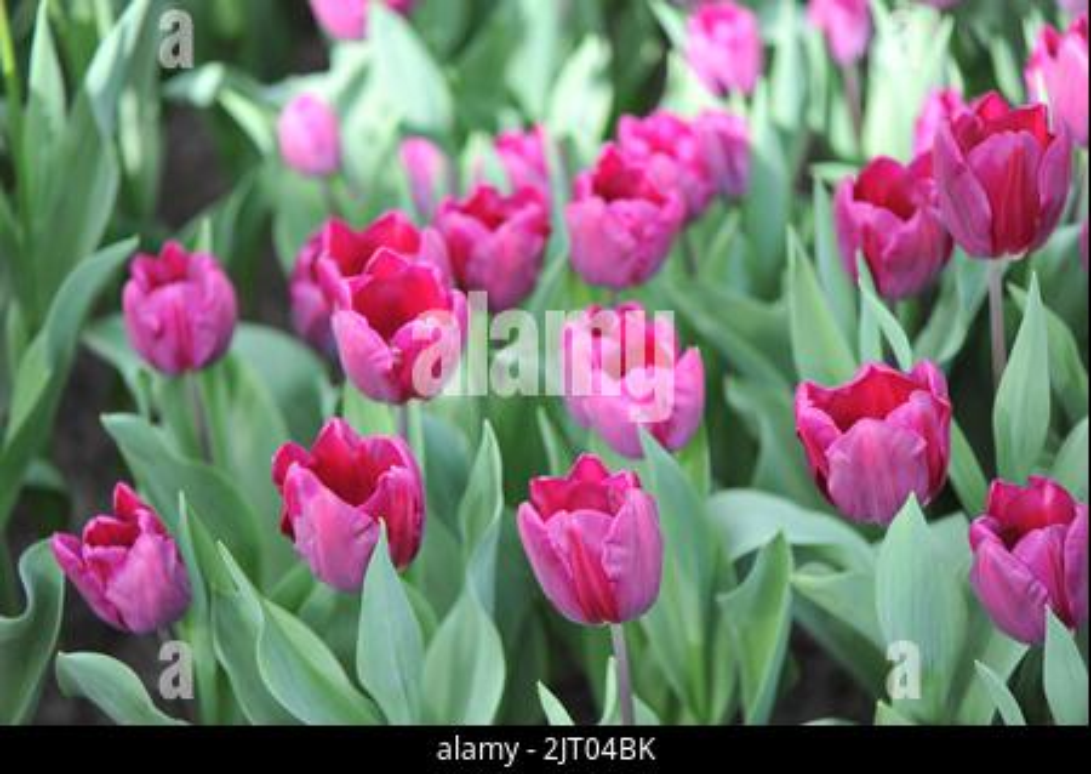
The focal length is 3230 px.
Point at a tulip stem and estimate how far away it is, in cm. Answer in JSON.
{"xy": [997, 321], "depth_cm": 132.9}
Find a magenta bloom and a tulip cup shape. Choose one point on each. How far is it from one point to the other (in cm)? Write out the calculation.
Magenta bloom: at (595, 542), depth ≈ 120.4 cm
Tulip cup shape: at (350, 503), depth ≈ 125.2 cm
Offset across the image ≈ 9.5 cm
Depth offset = 125.2 - 120.4 = 4.8 cm
Straight-line distance = sqrt(offset across the image^2 + depth offset^2) = sqrt(9.5^2 + 4.8^2) = 10.6 cm
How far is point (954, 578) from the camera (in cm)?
131.5
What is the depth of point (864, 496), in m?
1.245
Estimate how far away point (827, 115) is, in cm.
172.3
